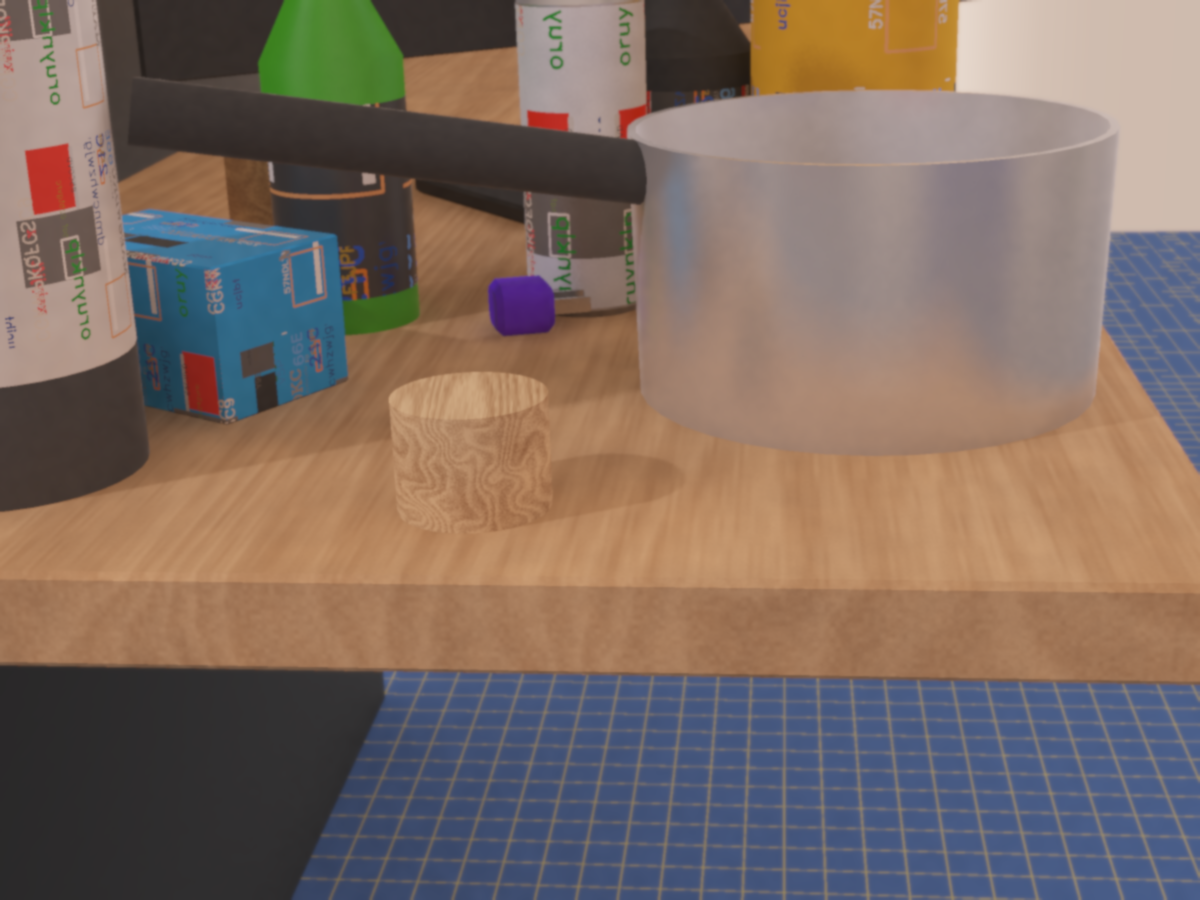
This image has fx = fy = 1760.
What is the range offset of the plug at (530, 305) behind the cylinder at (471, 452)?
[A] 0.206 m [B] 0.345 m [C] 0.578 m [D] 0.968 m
A
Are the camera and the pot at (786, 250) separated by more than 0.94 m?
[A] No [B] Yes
A
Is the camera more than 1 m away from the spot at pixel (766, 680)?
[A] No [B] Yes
B
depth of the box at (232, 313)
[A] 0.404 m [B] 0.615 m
B
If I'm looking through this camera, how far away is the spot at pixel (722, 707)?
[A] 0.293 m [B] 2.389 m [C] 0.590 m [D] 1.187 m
B
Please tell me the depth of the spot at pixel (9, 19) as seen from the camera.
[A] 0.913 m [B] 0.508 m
B
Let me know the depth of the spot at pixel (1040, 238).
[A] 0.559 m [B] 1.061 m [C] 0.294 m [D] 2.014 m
A
